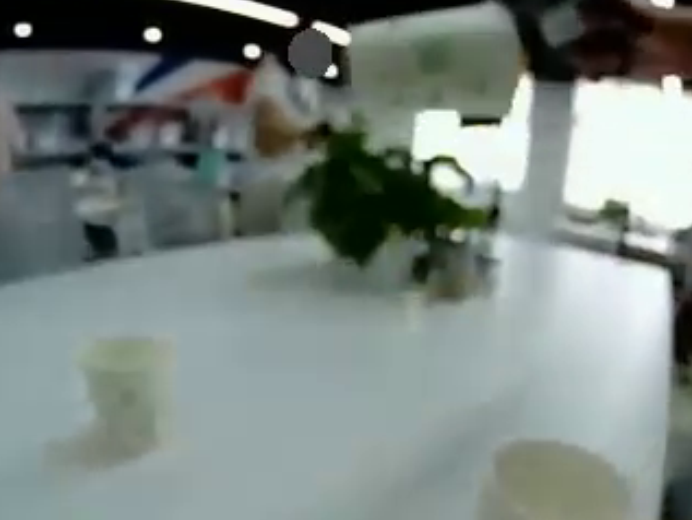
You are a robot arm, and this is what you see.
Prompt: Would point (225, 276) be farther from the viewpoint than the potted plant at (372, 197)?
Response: yep

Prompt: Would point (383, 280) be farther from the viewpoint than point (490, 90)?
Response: yep

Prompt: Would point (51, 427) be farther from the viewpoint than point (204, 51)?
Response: nope

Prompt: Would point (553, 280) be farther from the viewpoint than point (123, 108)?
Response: nope

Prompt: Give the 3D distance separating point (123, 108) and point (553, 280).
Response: 502.8 cm

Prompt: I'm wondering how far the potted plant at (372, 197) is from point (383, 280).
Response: 17.7 cm

